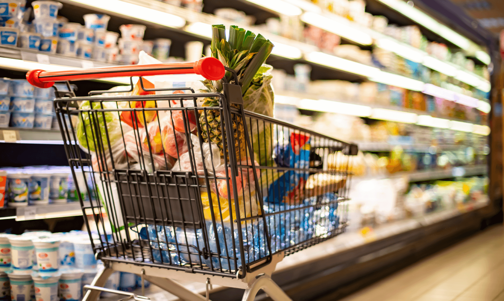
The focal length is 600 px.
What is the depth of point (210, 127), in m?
1.44
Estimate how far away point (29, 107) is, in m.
2.12
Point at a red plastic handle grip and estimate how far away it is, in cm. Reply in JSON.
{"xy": [129, 70], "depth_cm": 135.1}
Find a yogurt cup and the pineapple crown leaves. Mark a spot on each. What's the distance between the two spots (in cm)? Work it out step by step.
Yogurt cup: at (47, 254), depth ≈ 204.9 cm
Pineapple crown leaves: at (238, 55), depth ≈ 143.3 cm
Gap across the image ≈ 88.4 cm
Depth gap = 204.9 − 143.3 = 61.6 cm
Distance = √(gap across the image² + depth gap²) = √(88.4² + 61.6²) = 107.7 cm
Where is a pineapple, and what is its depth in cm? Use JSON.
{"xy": [217, 128], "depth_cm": 142.7}
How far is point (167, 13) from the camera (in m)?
2.45
